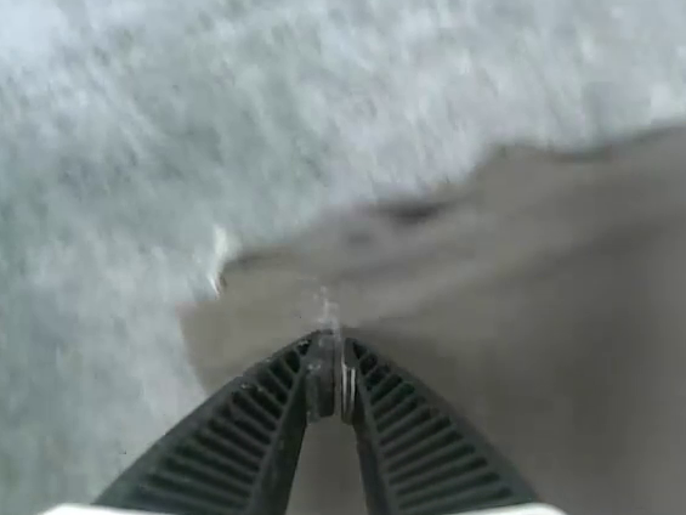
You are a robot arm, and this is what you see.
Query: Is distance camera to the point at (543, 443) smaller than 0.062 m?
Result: no
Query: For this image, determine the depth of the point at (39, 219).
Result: Maybe 0.145 m.
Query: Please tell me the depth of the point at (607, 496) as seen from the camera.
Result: 0.152 m from the camera.
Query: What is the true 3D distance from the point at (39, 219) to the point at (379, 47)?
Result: approx 0.097 m
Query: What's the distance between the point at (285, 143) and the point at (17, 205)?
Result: About 0.069 m, straight-line.
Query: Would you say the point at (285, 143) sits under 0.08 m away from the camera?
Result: no
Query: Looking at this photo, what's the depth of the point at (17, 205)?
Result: Somewhere near 0.144 m.
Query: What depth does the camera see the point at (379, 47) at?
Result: Approximately 0.139 m.
